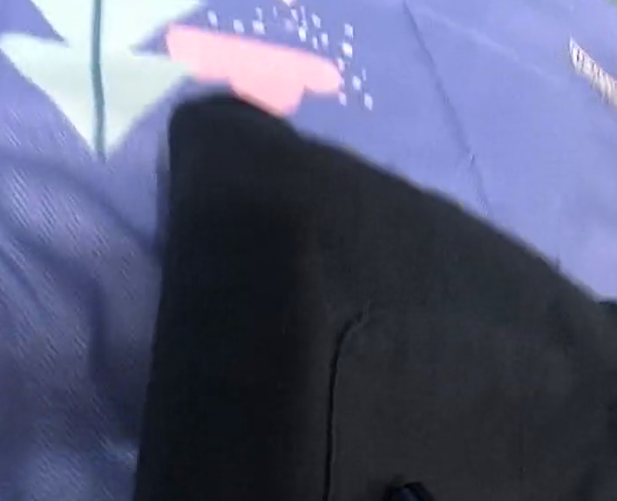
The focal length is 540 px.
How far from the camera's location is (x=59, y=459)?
126mm

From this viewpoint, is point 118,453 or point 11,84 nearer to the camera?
point 118,453

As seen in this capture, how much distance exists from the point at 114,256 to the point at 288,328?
79mm

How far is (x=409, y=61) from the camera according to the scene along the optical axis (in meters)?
0.316

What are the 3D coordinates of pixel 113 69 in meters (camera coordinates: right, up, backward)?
(-0.075, 0.077, -0.201)

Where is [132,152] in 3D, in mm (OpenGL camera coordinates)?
(-62, 37, -185)

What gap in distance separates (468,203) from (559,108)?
230 millimetres

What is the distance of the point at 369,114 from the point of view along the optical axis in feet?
0.882

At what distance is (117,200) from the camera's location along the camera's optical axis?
0.173 m

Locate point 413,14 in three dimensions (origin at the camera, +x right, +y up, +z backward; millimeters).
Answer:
(81, 166, -349)

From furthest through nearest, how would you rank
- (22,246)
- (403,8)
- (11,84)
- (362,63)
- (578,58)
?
(578,58), (403,8), (362,63), (11,84), (22,246)

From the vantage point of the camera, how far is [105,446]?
0.133 meters

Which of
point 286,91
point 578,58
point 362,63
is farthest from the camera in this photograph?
point 578,58

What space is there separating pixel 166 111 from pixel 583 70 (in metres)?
0.516

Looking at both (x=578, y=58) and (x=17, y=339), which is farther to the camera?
(x=578, y=58)

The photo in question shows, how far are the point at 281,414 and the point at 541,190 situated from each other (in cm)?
29.0

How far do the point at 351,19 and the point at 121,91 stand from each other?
16.7cm

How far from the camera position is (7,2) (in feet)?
0.629

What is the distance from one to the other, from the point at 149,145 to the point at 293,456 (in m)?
0.132

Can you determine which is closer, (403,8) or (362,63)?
(362,63)

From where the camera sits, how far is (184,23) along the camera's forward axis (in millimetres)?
236

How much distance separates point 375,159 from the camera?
25.2cm

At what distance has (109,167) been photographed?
0.178m
